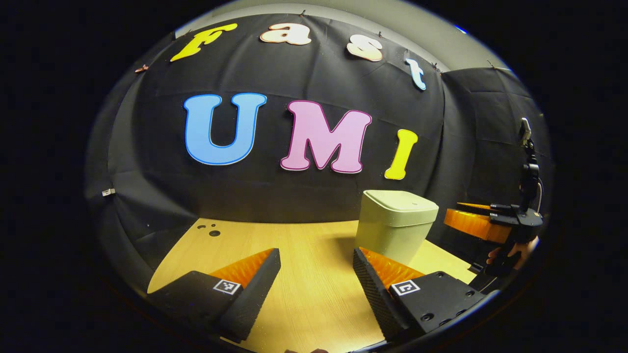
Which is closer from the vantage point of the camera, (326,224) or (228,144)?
(228,144)

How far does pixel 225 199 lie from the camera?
0.58 meters

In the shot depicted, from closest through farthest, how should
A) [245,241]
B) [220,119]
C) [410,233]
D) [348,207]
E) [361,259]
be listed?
[361,259] → [410,233] → [220,119] → [245,241] → [348,207]

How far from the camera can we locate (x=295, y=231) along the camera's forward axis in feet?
2.08

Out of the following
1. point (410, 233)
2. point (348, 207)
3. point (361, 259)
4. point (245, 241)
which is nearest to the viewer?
point (361, 259)

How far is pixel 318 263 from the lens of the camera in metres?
0.46

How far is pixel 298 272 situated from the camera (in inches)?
16.11

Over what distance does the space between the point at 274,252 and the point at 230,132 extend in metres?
0.49

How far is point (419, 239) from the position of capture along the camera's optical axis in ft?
1.19

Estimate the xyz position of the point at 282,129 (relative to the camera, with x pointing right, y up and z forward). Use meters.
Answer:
(-0.118, 0.208, 0.516)

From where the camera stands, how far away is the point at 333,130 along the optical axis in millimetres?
554

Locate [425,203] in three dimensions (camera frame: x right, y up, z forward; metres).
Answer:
(0.294, -0.068, 0.343)

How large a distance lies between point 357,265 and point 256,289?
3.48 inches

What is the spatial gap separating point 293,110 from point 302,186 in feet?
1.08

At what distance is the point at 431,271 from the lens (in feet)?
1.17

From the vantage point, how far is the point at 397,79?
0.49m

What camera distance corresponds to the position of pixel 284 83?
44.5cm

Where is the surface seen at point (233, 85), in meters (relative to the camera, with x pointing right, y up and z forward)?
(-0.281, 0.374, 0.387)

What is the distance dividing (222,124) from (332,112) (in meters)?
0.40

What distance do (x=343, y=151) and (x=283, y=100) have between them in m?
0.31

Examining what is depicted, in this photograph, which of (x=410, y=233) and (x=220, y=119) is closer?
(x=410, y=233)

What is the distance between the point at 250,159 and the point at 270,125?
15.4cm

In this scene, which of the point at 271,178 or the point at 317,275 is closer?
the point at 317,275
